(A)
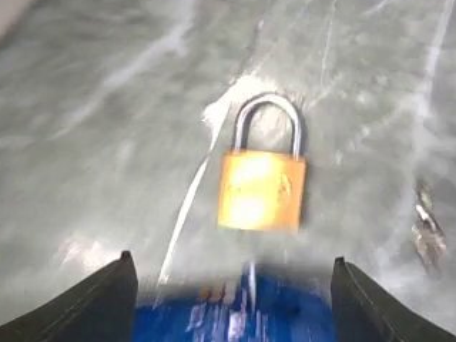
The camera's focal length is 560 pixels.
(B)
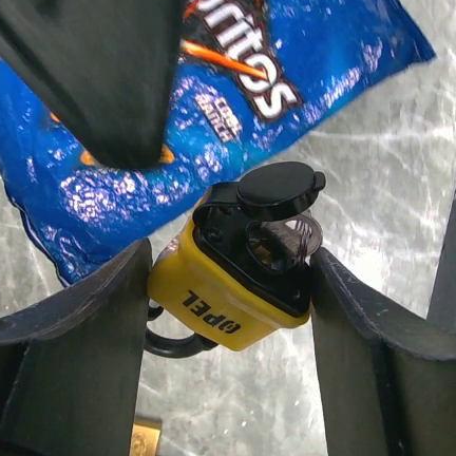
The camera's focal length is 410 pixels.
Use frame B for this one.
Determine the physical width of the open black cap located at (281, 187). Roughly 2.4 cm.
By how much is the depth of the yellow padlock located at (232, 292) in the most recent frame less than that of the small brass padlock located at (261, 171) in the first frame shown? 12.3 cm.
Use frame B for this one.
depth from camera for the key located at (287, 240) Roughly 12.4 cm.
